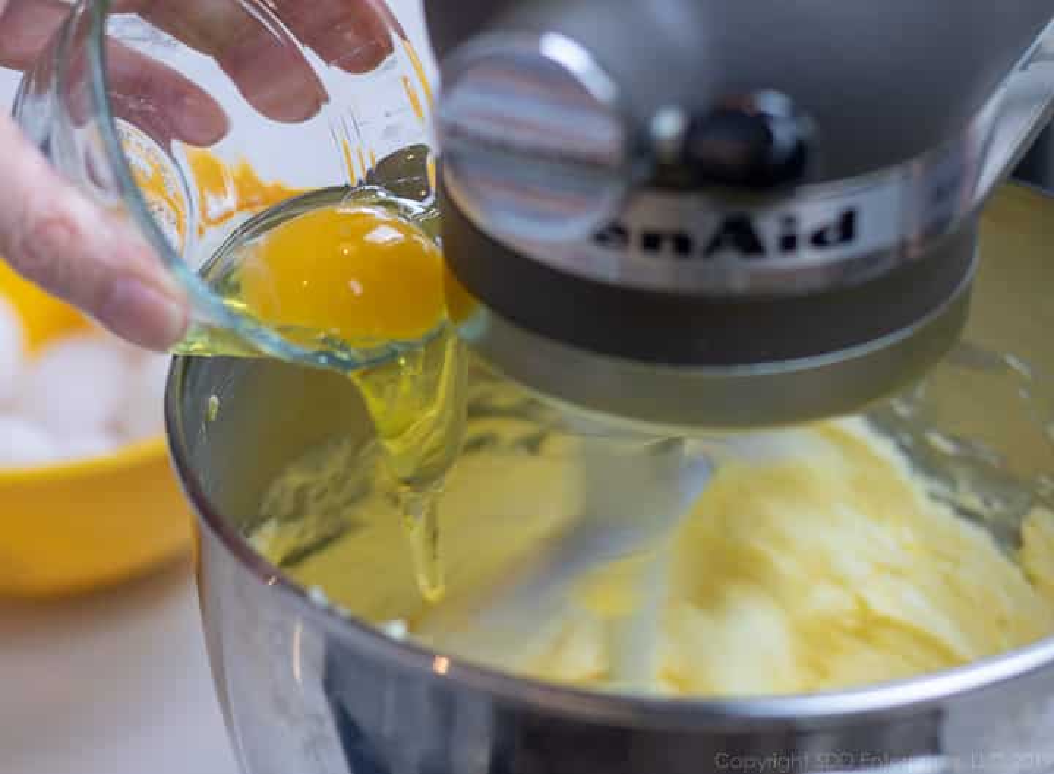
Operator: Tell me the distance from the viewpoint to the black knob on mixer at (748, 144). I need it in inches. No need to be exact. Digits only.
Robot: 15
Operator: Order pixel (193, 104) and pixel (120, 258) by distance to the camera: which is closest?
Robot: pixel (120, 258)
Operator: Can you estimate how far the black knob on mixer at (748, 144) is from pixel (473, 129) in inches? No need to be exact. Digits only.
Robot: 2
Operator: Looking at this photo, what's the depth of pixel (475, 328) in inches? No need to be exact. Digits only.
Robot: 17
